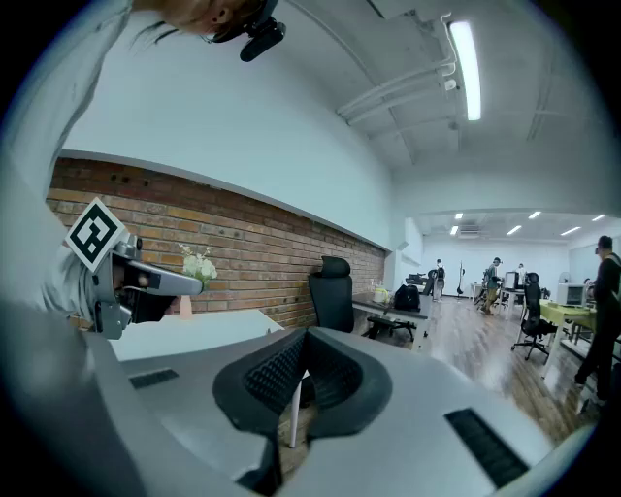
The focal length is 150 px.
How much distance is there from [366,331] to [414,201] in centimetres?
236.1

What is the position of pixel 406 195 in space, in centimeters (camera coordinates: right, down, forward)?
(175.2, -107.8, 234.3)

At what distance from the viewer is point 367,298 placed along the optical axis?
1.443m

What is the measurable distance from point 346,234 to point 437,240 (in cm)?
406.4

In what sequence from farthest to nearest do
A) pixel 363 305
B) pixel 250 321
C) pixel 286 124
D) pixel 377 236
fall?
pixel 377 236
pixel 363 305
pixel 286 124
pixel 250 321

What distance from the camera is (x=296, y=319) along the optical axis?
1093 mm

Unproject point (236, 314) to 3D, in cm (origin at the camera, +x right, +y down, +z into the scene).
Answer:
(-41.8, 33.6, 73.6)

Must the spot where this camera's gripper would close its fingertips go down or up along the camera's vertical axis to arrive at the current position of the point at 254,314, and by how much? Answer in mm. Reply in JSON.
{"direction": "down", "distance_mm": 298}

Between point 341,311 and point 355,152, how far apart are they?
5.666 ft

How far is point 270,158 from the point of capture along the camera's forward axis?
76.2cm

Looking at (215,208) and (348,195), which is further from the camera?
(348,195)

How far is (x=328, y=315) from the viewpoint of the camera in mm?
1045

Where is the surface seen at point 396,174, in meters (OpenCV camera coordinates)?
(1.708, -1.600, 2.504)

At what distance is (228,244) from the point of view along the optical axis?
75.5cm

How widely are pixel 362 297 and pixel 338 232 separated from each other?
728 mm

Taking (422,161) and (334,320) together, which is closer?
(334,320)

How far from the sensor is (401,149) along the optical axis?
1999mm

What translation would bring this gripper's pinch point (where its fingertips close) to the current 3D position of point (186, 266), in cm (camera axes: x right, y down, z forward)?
(-53.1, 0.1, 41.7)

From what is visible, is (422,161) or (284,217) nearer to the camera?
(284,217)

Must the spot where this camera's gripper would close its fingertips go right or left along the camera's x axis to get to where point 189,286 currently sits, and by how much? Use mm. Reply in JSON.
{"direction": "left", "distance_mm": 157}

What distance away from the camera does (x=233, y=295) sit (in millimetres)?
770

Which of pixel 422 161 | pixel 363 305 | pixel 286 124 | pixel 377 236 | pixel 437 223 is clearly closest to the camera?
pixel 286 124

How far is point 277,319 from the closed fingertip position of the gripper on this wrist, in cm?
98.8

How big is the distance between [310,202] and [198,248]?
744 mm

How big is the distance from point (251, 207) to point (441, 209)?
2.732 m

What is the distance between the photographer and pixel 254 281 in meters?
0.867

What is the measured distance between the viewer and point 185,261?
1.727 ft
